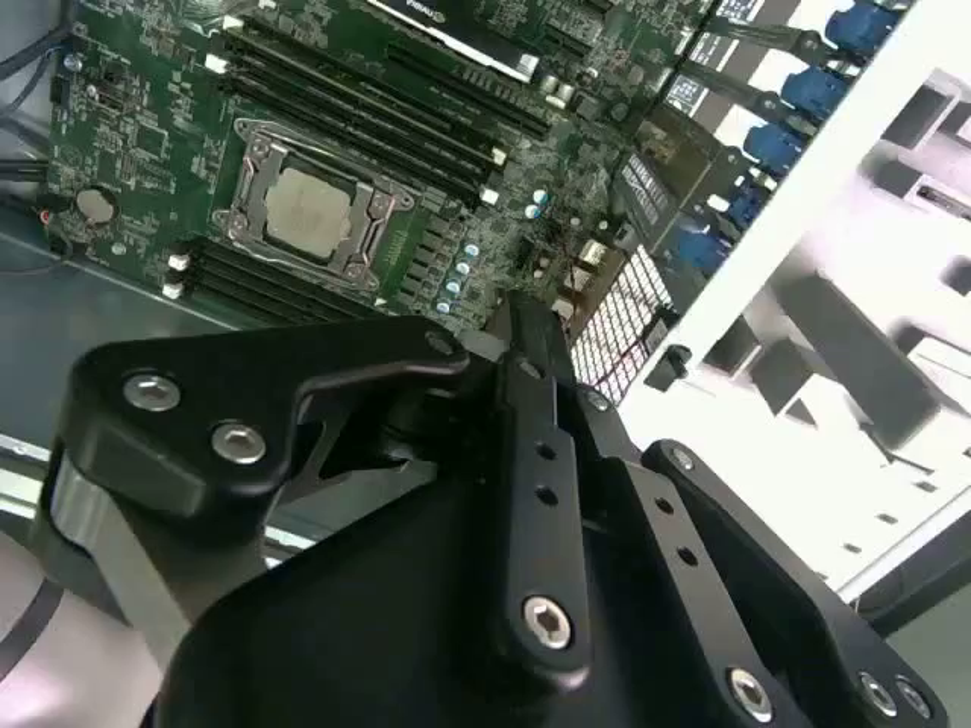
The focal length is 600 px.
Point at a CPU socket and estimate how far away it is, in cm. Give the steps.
Pixel: (311, 211)
Opposite edges: (280, 264), (332, 147)
Size in the image = sqrt((332 - 280)^2 + (264 - 147)^2) = 128 px
Actual size: about 7.6 cm
Distance = focal length * actual size / size in the image = 600 * 7.6 / 128 = 35.6 cm
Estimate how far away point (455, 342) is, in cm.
11.7
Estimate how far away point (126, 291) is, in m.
0.362
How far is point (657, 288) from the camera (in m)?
0.266
